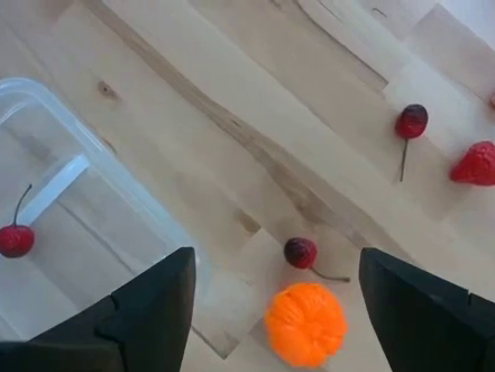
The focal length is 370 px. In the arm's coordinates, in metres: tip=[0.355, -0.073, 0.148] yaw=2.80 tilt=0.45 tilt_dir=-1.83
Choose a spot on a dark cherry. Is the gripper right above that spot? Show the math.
Dark cherry: pixel (300, 253)
Going straight down, the gripper lands at: (277, 247)
Offset right in the picture ≈ 0.015 m
Offset up in the picture ≈ -0.004 m
Picture right, in the arm's axes = (cos(yaw), sin(yaw)) = (cos(2.80), sin(2.80)) = (-0.942, 0.335)
Picture up, in the arm's axes = (-sin(yaw), cos(yaw)) = (-0.335, -0.942)
Move = offset right × picture right + offset up × picture up = 0.015 × (-0.942, 0.335) + (-0.004) × (-0.335, -0.942) = (-0.013, 0.009) m
Goal = tip + move = (0.355, -0.073) + (-0.013, 0.009) = (0.342, -0.064) m
Distance to move = √((-0.013)² + 0.009²) = 0.016 m
Lined up (within 0.02 m)? 0.016 < 0.02, so yes
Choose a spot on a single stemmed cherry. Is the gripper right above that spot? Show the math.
Single stemmed cherry: pixel (14, 238)
Going straight down, the gripper lands at: (277, 247)
Offset right in the picture ≈ -0.175 m
Offset up in the picture ≈ 0.005 m
Picture right, in the arm's axes = (cos(yaw), sin(yaw)) = (cos(2.80), sin(2.80)) = (-0.942, 0.335)
Picture up, in the arm's axes = (-sin(yaw), cos(yaw)) = (-0.335, -0.942)
Move = offset right × picture right + offset up × picture up = -0.175 × (-0.942, 0.335) + 0.005 × (-0.335, -0.942) = (0.163, -0.063) m
Goal = tip + move = (0.355, -0.073) + (0.163, -0.063) = (0.518, -0.136) m
Distance to move = √(0.163² + (-0.063)²) = 0.175 m
Lined up (within 0.02 m)? 0.175 ≥ 0.02, so no
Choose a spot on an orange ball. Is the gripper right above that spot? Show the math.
Orange ball: pixel (305, 324)
Going straight down, the gripper lands at: (277, 247)
Offset right in the picture ≈ 0.017 m
Offset up in the picture ≈ -0.046 m
Picture right, in the arm's axes = (cos(yaw), sin(yaw)) = (cos(2.80), sin(2.80)) = (-0.942, 0.335)
Picture up, in the arm's axes = (-sin(yaw), cos(yaw)) = (-0.335, -0.942)
Move = offset right × picture right + offset up × picture up = 0.017 × (-0.942, 0.335) + (-0.046) × (-0.335, -0.942) = (-0.001, 0.049) m
Goal = tip + move = (0.355, -0.073) + (-0.001, 0.049) = (0.354, -0.024) m
Distance to move = √((-0.001)² + 0.049²) = 0.049 m
Lined up (within 0.02 m)? 0.049 ≥ 0.02, so no
